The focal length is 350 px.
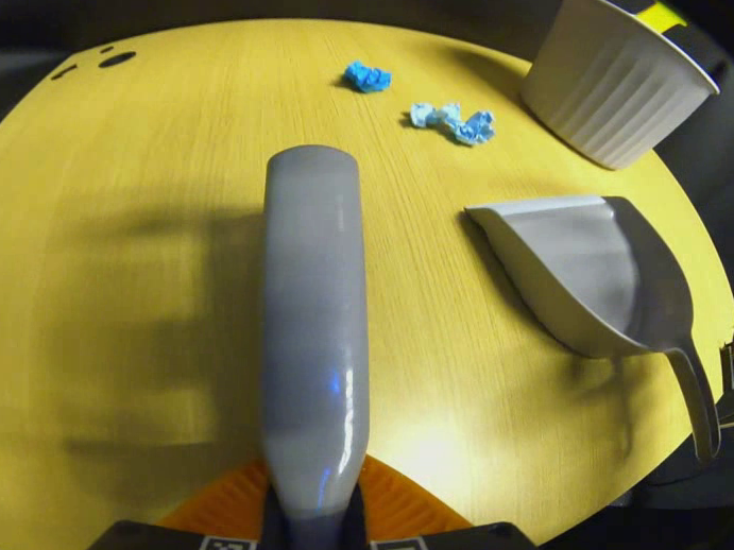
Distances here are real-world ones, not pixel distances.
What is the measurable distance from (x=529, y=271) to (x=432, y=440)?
124mm

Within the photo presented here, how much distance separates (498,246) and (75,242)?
0.897ft

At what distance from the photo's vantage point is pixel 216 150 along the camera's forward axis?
21.2cm

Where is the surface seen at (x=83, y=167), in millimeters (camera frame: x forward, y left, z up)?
(181, 211, 103)

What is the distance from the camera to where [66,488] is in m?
0.089

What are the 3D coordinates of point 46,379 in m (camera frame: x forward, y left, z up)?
(0.115, 0.173, -0.062)

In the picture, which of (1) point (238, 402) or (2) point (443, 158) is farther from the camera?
(2) point (443, 158)

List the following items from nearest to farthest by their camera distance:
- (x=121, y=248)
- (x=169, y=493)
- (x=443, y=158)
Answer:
(x=169, y=493) → (x=121, y=248) → (x=443, y=158)

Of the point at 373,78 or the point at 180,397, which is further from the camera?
the point at 373,78

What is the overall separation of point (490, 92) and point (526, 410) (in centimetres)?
40.2

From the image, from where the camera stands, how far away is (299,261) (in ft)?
0.376

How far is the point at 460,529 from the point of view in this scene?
0.212ft

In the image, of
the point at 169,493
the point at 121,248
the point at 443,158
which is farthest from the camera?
the point at 443,158

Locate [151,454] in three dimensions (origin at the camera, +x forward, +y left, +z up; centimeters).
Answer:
(11.7, 10.2, -9.8)

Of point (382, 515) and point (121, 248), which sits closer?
point (382, 515)

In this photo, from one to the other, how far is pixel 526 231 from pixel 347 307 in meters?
0.186

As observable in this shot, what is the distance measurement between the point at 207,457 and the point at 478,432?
0.146m

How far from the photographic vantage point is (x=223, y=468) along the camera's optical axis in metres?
0.126

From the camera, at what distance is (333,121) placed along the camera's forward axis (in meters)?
0.253

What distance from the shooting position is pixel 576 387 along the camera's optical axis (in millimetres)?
196

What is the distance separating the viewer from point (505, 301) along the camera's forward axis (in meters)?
0.211

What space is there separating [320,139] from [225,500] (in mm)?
257

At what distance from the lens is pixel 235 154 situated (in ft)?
0.703
